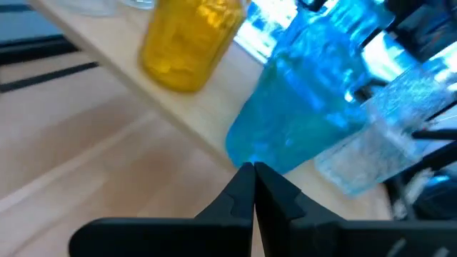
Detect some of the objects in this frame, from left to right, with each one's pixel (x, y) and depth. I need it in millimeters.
- yellow glass jar: [185, 40]; 157 mm
- blue glass jar: [301, 104]; 137 mm

